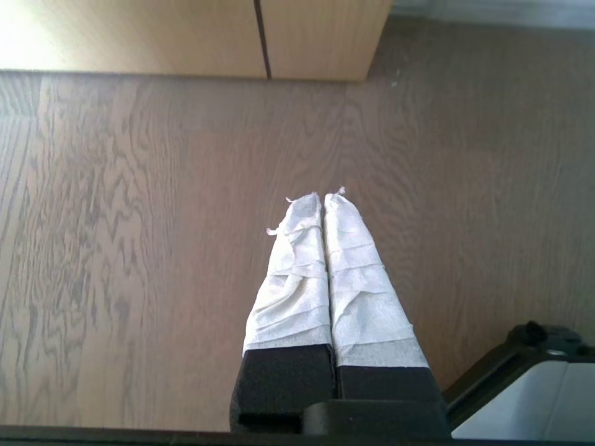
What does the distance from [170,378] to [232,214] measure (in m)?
0.274

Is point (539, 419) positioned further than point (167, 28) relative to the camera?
No

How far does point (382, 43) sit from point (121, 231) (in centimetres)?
52.9

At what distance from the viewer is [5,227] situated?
63.5 centimetres

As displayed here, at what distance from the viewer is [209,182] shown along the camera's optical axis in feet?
2.127

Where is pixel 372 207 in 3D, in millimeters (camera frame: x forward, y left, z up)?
(649, -119, 25)

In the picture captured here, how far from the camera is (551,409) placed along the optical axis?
368 millimetres

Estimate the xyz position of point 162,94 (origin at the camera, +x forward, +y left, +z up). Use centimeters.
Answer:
(66.2, 22.6, 21.4)

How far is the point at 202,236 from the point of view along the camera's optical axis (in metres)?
0.637

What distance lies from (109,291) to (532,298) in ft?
2.163

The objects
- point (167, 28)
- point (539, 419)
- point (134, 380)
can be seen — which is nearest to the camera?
point (539, 419)

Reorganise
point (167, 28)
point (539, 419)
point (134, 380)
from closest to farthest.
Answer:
point (539, 419) < point (167, 28) < point (134, 380)

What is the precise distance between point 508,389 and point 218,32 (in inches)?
20.82

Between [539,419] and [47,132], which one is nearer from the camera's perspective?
[539,419]

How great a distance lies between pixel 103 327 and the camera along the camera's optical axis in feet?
2.035

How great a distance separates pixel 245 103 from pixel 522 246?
1.622 feet

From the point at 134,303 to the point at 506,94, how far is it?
2.247 ft

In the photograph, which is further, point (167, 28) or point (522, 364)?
point (167, 28)

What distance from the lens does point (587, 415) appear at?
0.367 meters

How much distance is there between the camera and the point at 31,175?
0.643 m

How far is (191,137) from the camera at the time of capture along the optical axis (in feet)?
2.152

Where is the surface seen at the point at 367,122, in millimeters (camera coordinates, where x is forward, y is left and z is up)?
(664, -114, 163)

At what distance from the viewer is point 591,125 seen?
2.160ft
